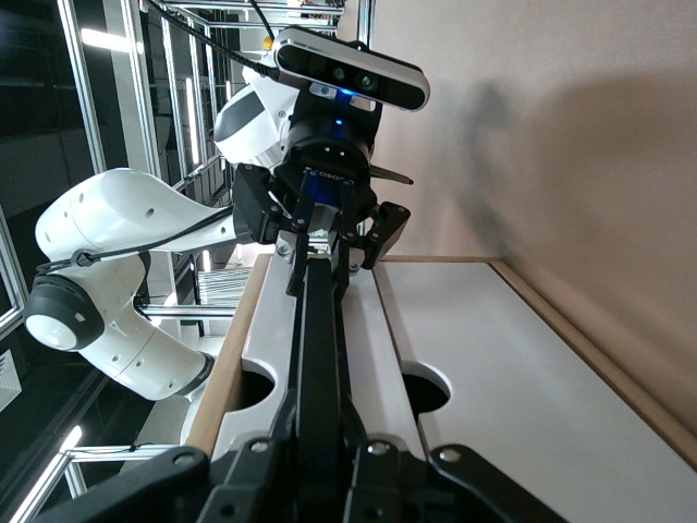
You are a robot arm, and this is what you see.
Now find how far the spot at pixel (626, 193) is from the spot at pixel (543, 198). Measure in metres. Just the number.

0.078

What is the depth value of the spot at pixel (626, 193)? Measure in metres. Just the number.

0.208

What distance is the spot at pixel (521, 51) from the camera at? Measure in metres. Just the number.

0.318

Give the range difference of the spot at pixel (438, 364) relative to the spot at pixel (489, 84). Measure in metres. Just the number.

-0.175

